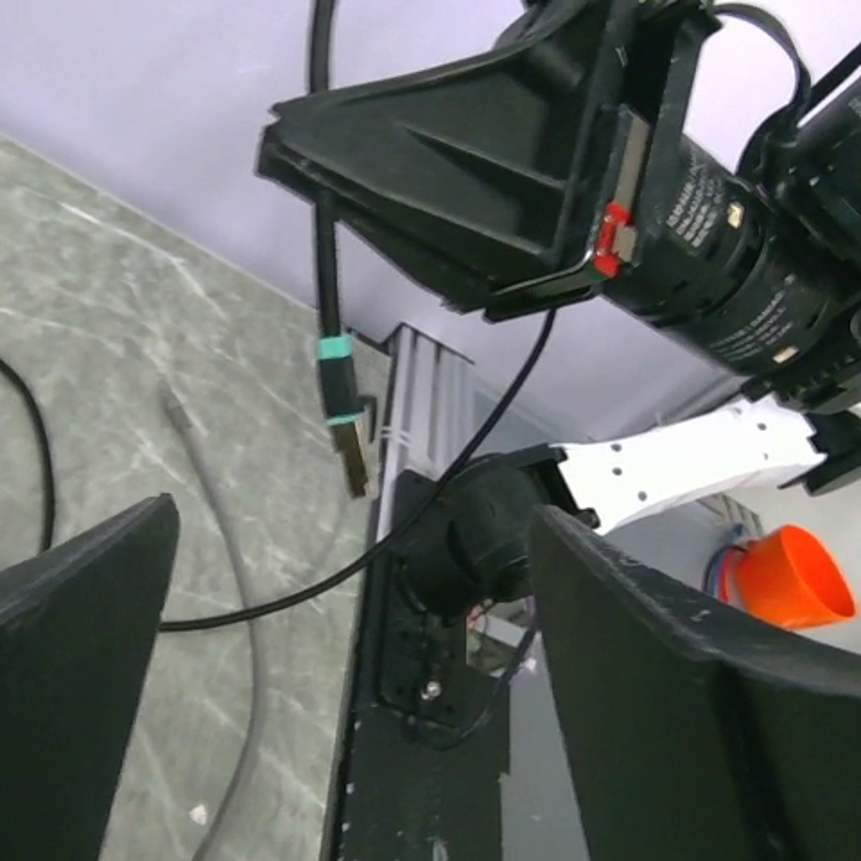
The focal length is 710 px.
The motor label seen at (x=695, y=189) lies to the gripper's right.
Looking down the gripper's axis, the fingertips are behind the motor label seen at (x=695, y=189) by 11.1 centimeters.
